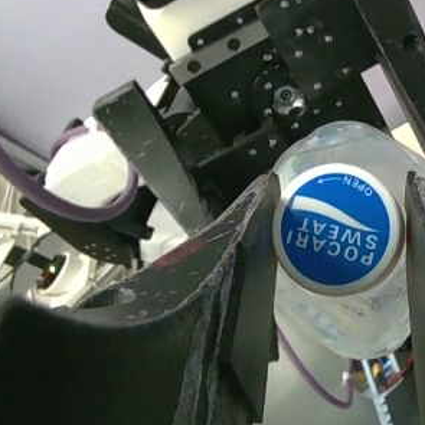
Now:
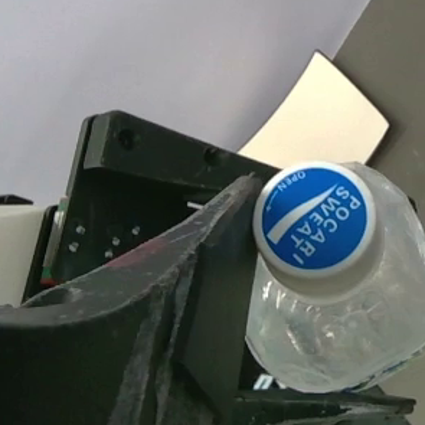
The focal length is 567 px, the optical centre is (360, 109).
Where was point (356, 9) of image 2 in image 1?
out of view
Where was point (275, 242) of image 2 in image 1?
moved
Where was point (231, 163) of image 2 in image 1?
moved
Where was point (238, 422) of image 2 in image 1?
moved
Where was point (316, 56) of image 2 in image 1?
out of view
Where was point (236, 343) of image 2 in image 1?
on the gripper
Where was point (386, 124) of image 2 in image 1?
out of view
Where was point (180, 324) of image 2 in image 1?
on the gripper
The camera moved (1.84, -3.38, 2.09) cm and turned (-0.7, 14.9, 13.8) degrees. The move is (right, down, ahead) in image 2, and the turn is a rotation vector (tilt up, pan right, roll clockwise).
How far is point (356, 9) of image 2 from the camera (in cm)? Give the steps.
Same point in image 1: out of view, so can't triangulate
Estimated depth ≈ 86.6 cm
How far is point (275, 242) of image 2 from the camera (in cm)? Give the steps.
Same point in image 1: it moved, so can't triangulate
Estimated depth ≈ 12.9 cm
